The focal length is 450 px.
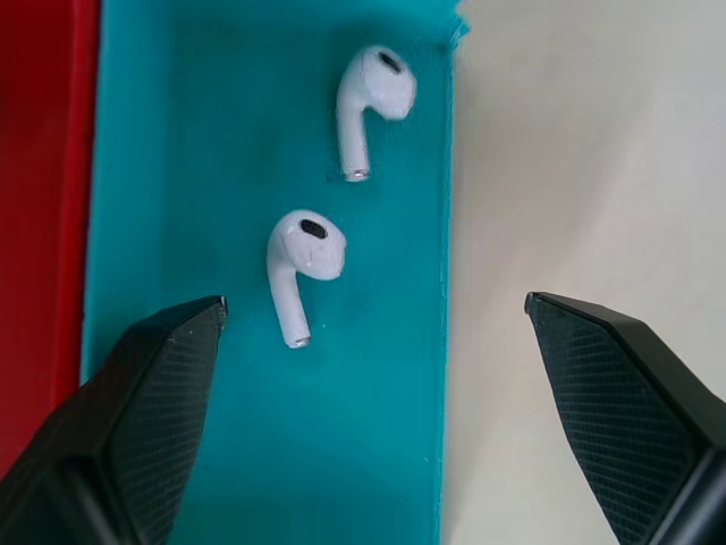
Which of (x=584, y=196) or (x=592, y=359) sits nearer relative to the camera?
(x=592, y=359)

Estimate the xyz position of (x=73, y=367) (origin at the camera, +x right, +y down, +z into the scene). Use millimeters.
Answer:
(-48, 16, 75)

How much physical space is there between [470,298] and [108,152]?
99mm

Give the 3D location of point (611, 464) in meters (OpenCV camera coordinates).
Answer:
(0.041, 0.031, 0.071)

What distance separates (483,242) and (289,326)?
2.45 inches

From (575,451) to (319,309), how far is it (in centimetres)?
7.2

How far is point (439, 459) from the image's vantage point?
13.1cm

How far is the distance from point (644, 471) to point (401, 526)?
0.086 m

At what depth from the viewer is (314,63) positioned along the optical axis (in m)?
0.130

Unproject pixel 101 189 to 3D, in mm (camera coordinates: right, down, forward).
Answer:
(-49, -16, 85)

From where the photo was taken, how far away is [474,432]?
13.0 cm

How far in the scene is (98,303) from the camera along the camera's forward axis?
84 millimetres

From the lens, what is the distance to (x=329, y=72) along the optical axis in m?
0.131

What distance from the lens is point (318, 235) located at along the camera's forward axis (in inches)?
4.45

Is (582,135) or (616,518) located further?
(582,135)

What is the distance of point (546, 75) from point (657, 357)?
0.101 metres

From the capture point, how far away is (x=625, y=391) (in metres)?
0.068

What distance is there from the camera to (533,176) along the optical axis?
0.136 metres

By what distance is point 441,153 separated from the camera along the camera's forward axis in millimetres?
134

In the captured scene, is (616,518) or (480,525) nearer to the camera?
(616,518)
